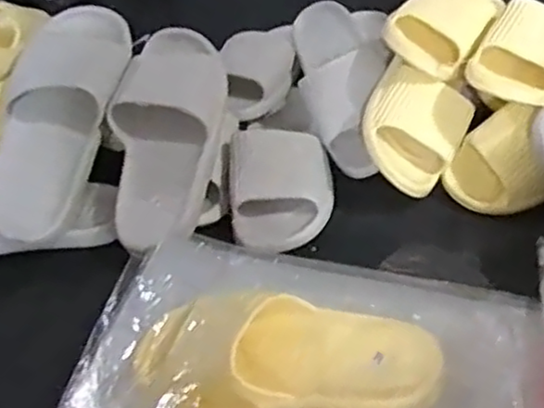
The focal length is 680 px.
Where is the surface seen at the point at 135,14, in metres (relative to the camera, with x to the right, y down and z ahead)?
(-0.200, -0.283, 1.055)

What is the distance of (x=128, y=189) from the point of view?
742 mm

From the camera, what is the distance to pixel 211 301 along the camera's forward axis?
22.91 inches

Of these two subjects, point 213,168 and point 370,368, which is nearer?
point 370,368

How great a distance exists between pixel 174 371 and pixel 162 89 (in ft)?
1.16

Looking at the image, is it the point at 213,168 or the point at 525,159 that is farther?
the point at 213,168

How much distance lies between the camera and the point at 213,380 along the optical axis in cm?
52.3

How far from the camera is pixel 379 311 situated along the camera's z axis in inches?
22.38

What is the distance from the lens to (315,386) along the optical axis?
1.794ft

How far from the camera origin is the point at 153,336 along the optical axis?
1.916ft

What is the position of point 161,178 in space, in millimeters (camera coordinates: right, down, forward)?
(-113, -27, 738)

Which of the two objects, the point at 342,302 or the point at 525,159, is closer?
the point at 342,302

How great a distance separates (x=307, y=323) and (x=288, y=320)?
0.02 metres

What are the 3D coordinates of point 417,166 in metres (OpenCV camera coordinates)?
(0.157, -0.041, 0.717)

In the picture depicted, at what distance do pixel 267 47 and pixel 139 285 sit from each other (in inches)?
15.87

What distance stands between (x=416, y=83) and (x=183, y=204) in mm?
283

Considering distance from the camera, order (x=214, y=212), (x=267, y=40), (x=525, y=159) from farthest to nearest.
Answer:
(x=267, y=40), (x=214, y=212), (x=525, y=159)

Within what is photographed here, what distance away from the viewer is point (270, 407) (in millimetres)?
530

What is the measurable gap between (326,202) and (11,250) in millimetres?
344

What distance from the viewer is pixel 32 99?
0.77m

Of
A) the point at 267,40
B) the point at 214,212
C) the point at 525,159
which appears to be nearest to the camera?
the point at 525,159

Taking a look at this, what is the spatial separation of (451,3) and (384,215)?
25.9 cm

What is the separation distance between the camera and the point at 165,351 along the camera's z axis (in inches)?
22.16
